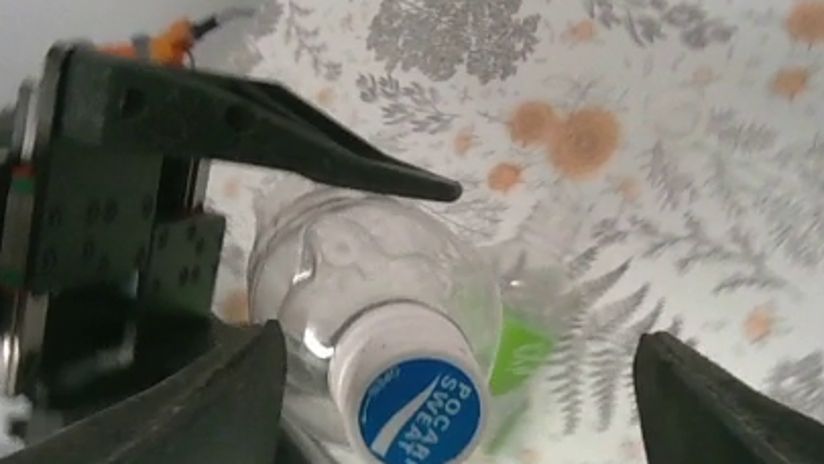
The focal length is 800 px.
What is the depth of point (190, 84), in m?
0.201
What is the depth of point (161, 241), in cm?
24.4
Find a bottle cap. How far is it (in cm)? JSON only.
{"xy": [407, 383], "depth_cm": 15.3}
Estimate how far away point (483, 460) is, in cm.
45.4
